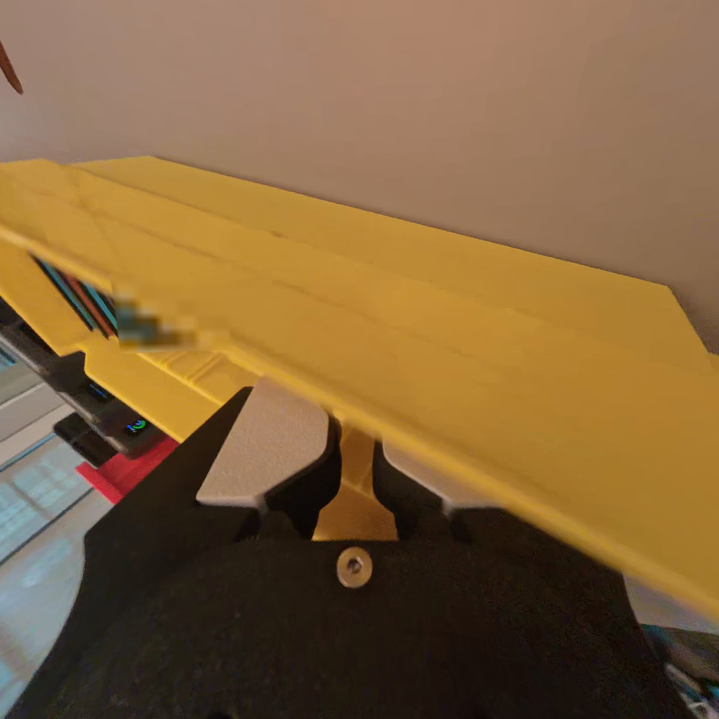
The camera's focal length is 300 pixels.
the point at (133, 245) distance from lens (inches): 3.4
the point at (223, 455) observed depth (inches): 2.8
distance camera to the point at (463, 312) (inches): 3.0
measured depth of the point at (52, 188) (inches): 4.6
